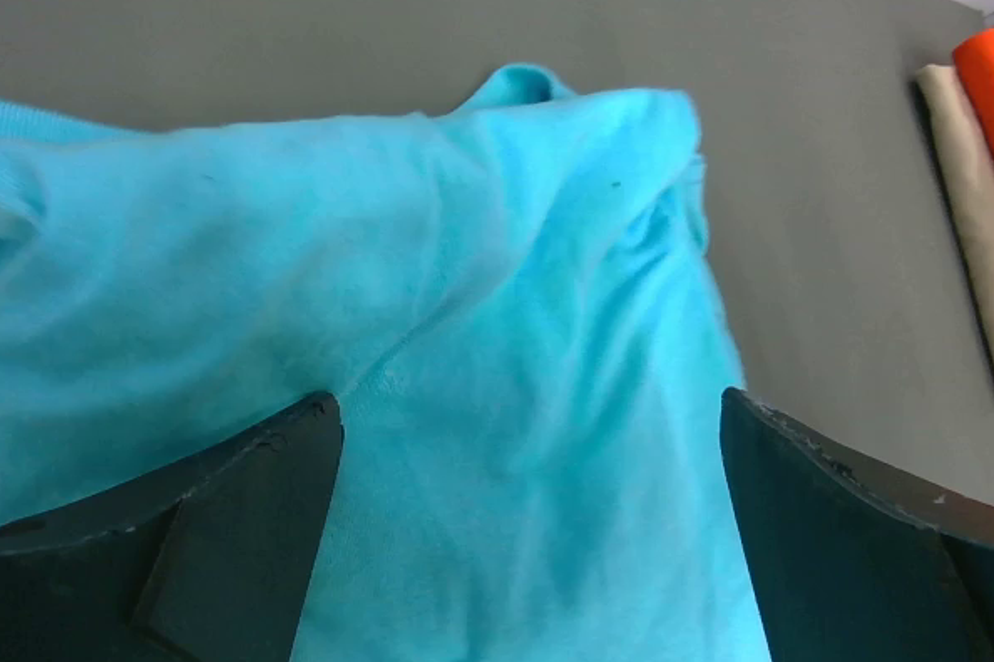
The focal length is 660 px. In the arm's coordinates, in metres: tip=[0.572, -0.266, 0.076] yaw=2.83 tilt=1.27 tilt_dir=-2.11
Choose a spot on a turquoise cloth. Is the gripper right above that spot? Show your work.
Turquoise cloth: pixel (486, 271)
Going straight down, the gripper lands at: (469, 423)
Gap right in the image: about -0.003 m
Gap up in the image: about 0.038 m
Image right, in the arm's axes = (cos(yaw), sin(yaw)) = (cos(2.83), sin(2.83)) = (-0.952, 0.307)
Image up, in the arm's axes = (-sin(yaw), cos(yaw)) = (-0.307, -0.952)
Move = gap right * image right + gap up * image up = -0.003 * (-0.952, 0.307) + 0.038 * (-0.307, -0.952) = (-0.009, -0.037) m
New position = tip + move = (0.572, -0.266) + (-0.009, -0.037) = (0.563, -0.303) m
Length of the move = sqrt((-0.009)^2 + (-0.037)^2) = 0.038 m
Lined up (within 0.02 m)? 0.038 >= 0.02, so no
